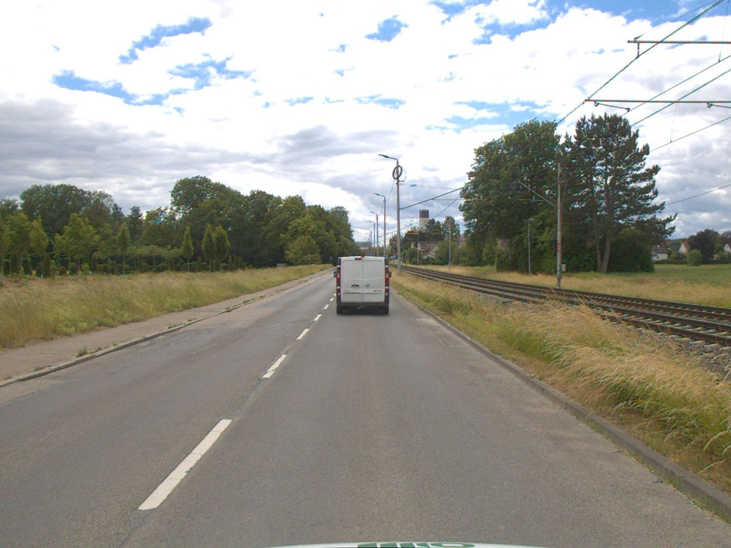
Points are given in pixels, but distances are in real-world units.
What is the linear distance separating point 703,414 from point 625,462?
28.7 inches

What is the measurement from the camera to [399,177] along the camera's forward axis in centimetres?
5304

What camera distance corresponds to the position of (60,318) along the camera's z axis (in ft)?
58.4

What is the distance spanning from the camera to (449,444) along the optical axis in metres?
6.76

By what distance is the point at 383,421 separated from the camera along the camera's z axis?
25.4ft

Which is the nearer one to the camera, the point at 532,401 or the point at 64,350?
the point at 532,401

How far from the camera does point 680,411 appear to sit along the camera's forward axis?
5421mm

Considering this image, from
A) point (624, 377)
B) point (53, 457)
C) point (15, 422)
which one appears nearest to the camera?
point (53, 457)

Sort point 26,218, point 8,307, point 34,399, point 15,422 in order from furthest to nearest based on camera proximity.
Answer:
point 26,218 → point 8,307 → point 34,399 → point 15,422

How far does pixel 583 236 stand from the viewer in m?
75.7

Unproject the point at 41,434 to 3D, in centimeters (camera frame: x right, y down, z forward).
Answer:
(-322, 152, 738)

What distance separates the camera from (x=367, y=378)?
10.7m

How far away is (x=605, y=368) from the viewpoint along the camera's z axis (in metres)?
7.23

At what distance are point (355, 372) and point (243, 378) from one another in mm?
1691

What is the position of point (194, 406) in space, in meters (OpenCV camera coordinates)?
(-2.00, 1.49, 8.70)

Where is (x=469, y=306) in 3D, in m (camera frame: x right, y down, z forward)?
(3.28, 0.98, 23.21)

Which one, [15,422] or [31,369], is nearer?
[15,422]

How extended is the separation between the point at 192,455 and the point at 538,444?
305 cm

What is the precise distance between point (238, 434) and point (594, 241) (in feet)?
230

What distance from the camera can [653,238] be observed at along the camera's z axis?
70.8m

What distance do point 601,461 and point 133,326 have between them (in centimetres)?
1694

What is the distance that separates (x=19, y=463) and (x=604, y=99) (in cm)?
1848

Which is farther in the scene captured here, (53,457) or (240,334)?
(240,334)
